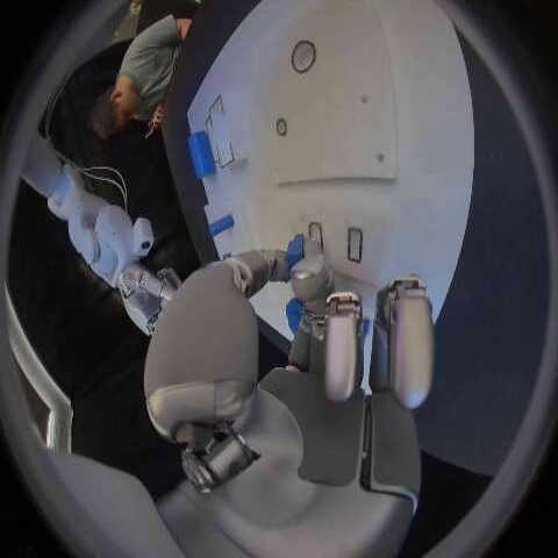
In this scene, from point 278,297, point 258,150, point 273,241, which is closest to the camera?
point 258,150

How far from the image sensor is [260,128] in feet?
0.402

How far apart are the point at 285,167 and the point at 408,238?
10.8 centimetres

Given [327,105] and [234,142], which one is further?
[234,142]

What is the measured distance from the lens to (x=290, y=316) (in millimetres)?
210

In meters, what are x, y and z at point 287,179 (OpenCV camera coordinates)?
(0.006, -0.071, 0.129)

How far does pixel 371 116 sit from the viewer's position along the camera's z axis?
0.224 feet

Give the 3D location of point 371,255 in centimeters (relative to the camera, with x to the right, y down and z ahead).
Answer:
(7.1, -1.6, 11.3)

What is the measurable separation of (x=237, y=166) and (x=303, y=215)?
9.9 cm

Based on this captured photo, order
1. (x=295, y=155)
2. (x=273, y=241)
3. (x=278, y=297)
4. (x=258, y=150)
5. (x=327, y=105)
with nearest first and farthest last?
(x=327, y=105) → (x=295, y=155) → (x=258, y=150) → (x=273, y=241) → (x=278, y=297)

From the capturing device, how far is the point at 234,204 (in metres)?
0.201

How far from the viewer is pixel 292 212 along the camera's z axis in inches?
5.73

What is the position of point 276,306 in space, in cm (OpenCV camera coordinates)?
(-0.8, 3.5, 25.9)

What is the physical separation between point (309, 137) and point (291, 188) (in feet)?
0.139

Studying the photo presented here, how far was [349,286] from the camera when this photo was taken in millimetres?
141

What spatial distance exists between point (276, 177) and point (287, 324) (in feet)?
0.608

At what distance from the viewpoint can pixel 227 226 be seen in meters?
0.211

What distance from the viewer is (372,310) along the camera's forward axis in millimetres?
135

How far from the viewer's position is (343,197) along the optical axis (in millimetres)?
109

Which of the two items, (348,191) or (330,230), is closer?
(348,191)

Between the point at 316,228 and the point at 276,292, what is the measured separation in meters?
0.124

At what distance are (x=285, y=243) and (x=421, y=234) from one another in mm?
126

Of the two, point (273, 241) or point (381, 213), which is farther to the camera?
point (273, 241)
